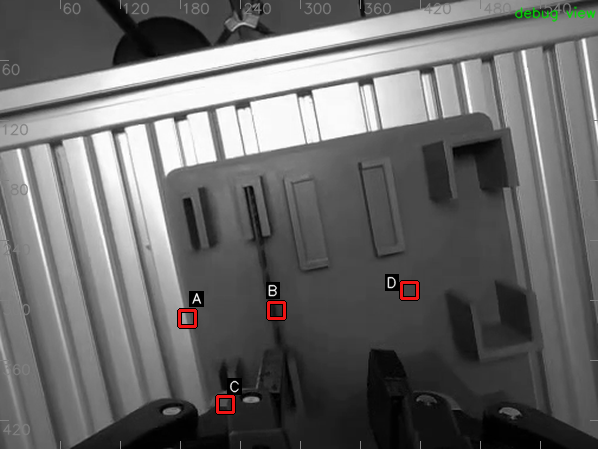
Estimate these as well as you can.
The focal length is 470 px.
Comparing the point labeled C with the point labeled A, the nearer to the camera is the point labeled C.
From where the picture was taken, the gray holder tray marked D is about 0.29 m away.
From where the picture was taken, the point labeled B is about 0.29 m away.
